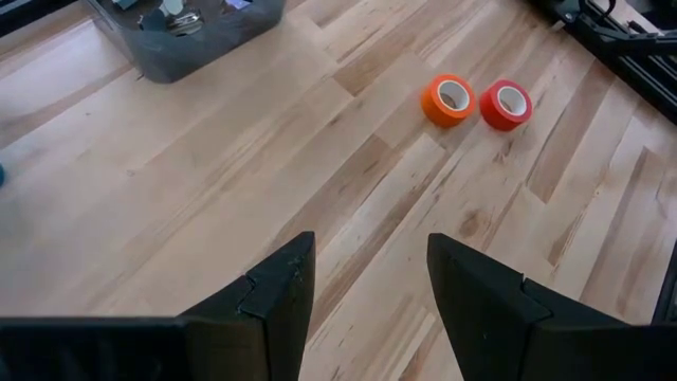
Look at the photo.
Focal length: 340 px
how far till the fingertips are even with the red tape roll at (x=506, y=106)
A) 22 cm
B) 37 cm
B) 37 cm
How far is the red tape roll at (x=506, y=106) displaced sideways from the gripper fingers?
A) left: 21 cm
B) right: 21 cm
B) right: 21 cm
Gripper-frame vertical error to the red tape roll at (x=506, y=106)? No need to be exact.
up: 1 cm
